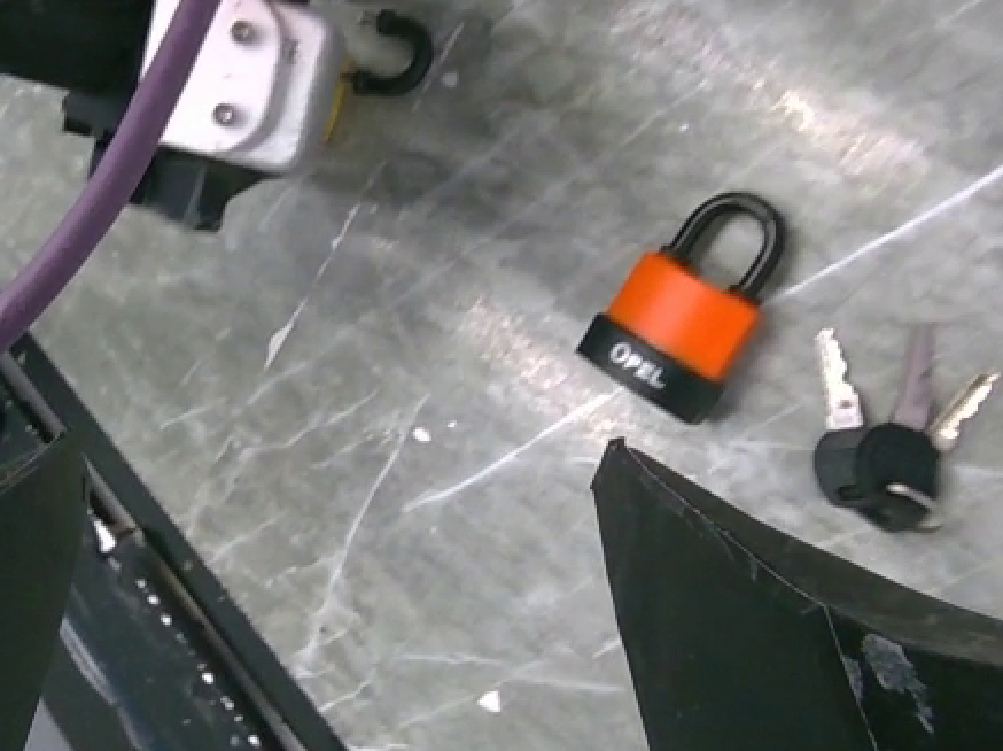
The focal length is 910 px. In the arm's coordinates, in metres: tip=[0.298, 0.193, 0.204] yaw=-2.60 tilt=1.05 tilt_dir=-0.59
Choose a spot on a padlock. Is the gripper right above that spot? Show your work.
Padlock: at (671, 336)
Where the gripper would land: (684, 425)
Gap right in the picture ≈ -0.002 m
Gap up in the picture ≈ 0.028 m
Picture right, in the arm's axes = (cos(yaw), sin(yaw)) = (cos(-2.60), sin(-2.60)) = (-0.857, -0.516)
Picture up, in the arm's axes = (-sin(yaw), cos(yaw)) = (0.516, -0.857)
Move = gap right × picture right + gap up × picture up = -0.002 × (-0.857, -0.516) + 0.028 × (0.516, -0.857) = (0.016, -0.023) m
Goal = tip + move = (0.298, 0.193) + (0.016, -0.023) = (0.314, 0.170) m
Length of the move = √(0.016² + (-0.023)²) = 0.028 m
Lined up (within 0.02 m)? 0.028 ≥ 0.02, so no
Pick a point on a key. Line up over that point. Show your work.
Key: at (836, 455)
Where the gripper would land: (684, 425)
Gap right in the picture ≈ 0.042 m
Gap up in the picture ≈ -0.009 m
Picture right, in the arm's axes = (cos(yaw), sin(yaw)) = (cos(-2.60), sin(-2.60)) = (-0.857, -0.516)
Picture up, in the arm's axes = (-sin(yaw), cos(yaw)) = (0.516, -0.857)
Move = gap right × picture right + gap up × picture up = 0.042 × (-0.857, -0.516) + (-0.009) × (0.516, -0.857) = (-0.041, -0.014) m
Goal = tip + move = (0.298, 0.193) + (-0.041, -0.014) = (0.257, 0.179) m
Length of the move = √((-0.041)² + (-0.014)²) = 0.043 m
Already lined up (within 0.02 m)? 0.043 ≥ 0.02, so no
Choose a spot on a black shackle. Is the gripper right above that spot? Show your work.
Black shackle: at (737, 203)
Where the gripper would land: (684, 425)
Gap right in the picture ≈ 0.015 m
Gap up in the picture ≈ 0.070 m
Picture right, in the arm's axes = (cos(yaw), sin(yaw)) = (cos(-2.60), sin(-2.60)) = (-0.857, -0.516)
Picture up, in the arm's axes = (-sin(yaw), cos(yaw)) = (0.516, -0.857)
Move = gap right × picture right + gap up × picture up = 0.015 × (-0.857, -0.516) + 0.070 × (0.516, -0.857) = (0.023, -0.068) m
Goal = tip + move = (0.298, 0.193) + (0.023, -0.068) = (0.321, 0.125) m
Length of the move = √(0.023² + (-0.068)²) = 0.072 m
Lined up (within 0.02 m)? 0.072 ≥ 0.02, so no
